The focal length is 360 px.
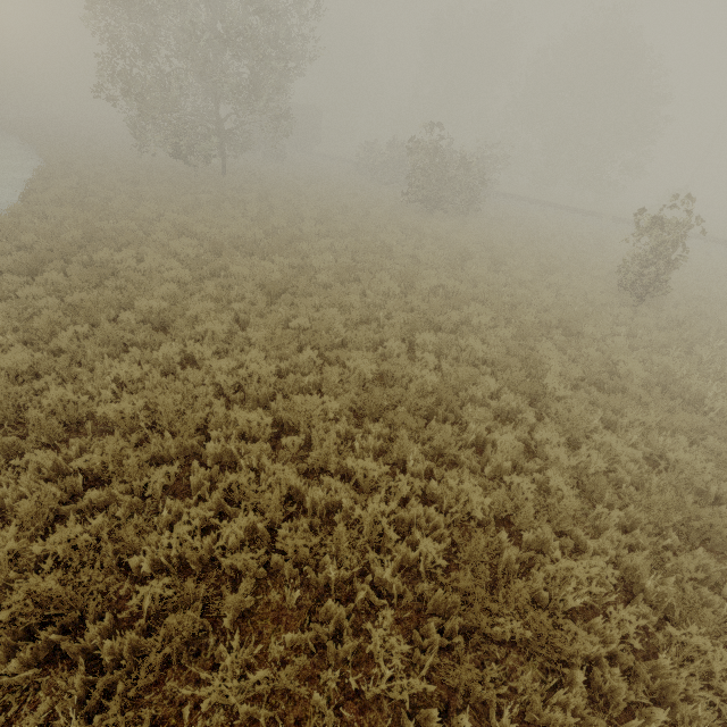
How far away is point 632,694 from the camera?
11.2 ft

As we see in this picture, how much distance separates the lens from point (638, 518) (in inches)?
199

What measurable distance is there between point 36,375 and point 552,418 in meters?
9.17

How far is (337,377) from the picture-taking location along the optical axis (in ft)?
21.9

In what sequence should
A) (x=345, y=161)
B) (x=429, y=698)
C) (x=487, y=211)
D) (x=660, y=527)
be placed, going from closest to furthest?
(x=429, y=698), (x=660, y=527), (x=487, y=211), (x=345, y=161)

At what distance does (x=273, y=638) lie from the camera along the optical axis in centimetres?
365

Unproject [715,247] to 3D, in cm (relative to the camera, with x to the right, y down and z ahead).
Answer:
(2137, -708, 2209)

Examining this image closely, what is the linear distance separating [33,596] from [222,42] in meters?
22.0

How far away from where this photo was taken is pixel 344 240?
596 inches

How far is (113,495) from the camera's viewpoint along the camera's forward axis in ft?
15.1

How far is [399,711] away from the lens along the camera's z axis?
10.8ft

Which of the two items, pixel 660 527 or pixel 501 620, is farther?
pixel 660 527

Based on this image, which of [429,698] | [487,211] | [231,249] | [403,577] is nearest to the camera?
[429,698]

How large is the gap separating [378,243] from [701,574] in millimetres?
13732

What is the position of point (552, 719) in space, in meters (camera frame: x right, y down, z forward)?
(1.66, 3.12, 3.19)

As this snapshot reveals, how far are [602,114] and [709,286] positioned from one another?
88.3ft

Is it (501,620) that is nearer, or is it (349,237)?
(501,620)

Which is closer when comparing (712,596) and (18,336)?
(712,596)

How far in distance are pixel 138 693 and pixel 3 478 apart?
10.3 feet

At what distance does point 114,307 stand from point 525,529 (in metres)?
9.24
